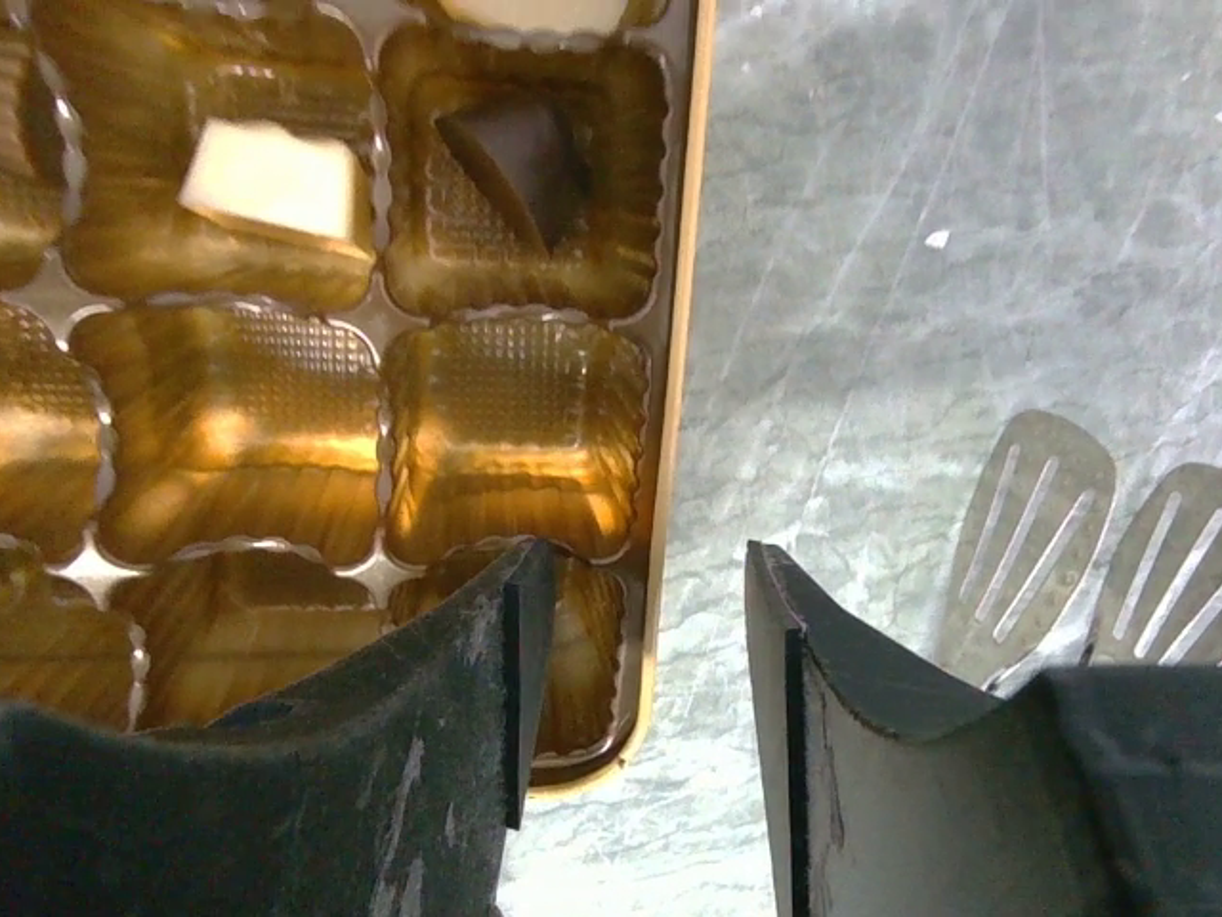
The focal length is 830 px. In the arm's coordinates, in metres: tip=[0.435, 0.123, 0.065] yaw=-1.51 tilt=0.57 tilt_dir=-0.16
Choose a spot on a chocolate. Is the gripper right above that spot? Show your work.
Chocolate: at (512, 144)
Going straight down, the gripper lands at: (648, 553)
Gap right in the image ≈ -0.021 m
Gap up in the image ≈ 0.070 m
Image right, in the arm's axes = (cos(yaw), sin(yaw)) = (cos(-1.51), sin(-1.51)) = (0.061, -0.998)
Image up, in the arm's axes = (-sin(yaw), cos(yaw)) = (0.998, 0.061)
Move = gap right × image right + gap up × image up = -0.021 × (0.061, -0.998) + 0.070 × (0.998, 0.061) = (0.069, 0.025) m
New position = tip + move = (0.435, 0.123) + (0.069, 0.025) = (0.504, 0.148) m
Length of the move = √(0.069² + 0.025²) = 0.073 m
Lined up (within 0.02 m)? 0.073 ≥ 0.02, so no
